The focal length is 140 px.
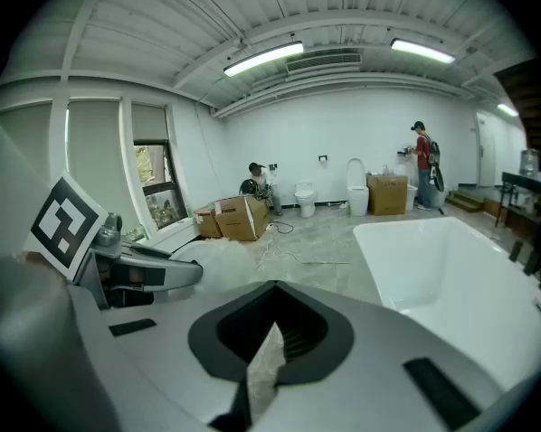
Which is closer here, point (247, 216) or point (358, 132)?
point (247, 216)

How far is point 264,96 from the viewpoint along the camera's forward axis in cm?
219.3

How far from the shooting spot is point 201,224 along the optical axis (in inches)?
85.42

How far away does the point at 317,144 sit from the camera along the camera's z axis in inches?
98.70

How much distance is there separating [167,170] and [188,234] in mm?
1218

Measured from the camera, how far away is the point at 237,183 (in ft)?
11.24

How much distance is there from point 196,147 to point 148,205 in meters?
1.35

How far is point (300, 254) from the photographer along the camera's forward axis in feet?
4.71

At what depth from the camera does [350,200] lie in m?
2.08

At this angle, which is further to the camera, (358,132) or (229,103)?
(229,103)

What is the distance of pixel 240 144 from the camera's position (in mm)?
3051

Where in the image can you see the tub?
(453, 258)

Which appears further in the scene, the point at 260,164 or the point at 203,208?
the point at 260,164

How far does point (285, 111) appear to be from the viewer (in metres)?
2.47

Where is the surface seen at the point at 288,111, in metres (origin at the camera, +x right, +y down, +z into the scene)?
(0.356, -2.201, 2.452)

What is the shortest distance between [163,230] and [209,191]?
1134 millimetres

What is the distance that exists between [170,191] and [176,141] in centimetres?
87.4

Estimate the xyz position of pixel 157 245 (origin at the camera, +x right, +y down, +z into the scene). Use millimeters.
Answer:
(-1601, 416, 1617)
